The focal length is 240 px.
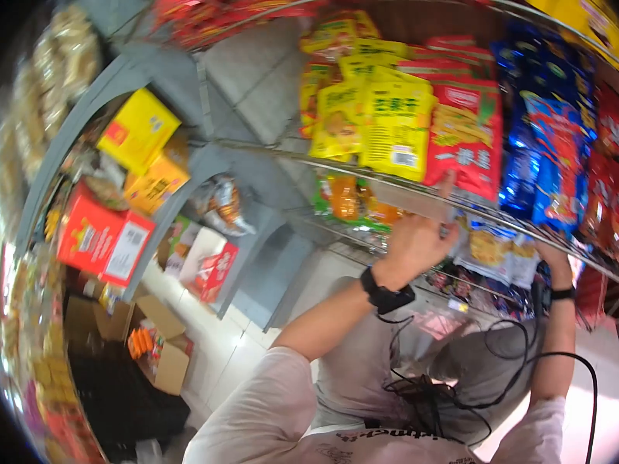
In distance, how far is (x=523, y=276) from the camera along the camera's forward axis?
392 mm

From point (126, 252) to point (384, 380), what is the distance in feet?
1.979

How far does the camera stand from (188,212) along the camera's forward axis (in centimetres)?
73.2

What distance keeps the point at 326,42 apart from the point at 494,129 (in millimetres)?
416

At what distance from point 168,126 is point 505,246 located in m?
0.709

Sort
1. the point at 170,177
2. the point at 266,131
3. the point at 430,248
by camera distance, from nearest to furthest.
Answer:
the point at 430,248 < the point at 170,177 < the point at 266,131

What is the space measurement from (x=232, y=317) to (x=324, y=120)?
110.9 centimetres

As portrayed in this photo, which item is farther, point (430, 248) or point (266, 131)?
point (266, 131)

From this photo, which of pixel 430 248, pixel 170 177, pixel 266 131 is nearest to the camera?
pixel 430 248

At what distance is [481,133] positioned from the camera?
0.926 feet

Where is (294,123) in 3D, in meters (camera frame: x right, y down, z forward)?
(-0.039, -0.263, 0.534)

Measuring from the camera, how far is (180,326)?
121.7cm

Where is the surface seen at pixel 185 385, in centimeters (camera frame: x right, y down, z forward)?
(-81.4, 97.1, 113.3)

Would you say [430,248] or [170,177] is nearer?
[430,248]

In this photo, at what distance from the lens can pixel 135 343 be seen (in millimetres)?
980

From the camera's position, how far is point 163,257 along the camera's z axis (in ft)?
2.322

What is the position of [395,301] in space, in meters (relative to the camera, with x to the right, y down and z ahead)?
(0.141, 0.116, 0.365)

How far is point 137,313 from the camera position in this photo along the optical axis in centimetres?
114.7

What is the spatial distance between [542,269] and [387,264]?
0.585 m

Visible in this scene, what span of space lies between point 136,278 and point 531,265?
0.918 m

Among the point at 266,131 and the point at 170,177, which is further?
the point at 266,131

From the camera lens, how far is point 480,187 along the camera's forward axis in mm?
298

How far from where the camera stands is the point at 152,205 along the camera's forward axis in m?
0.423
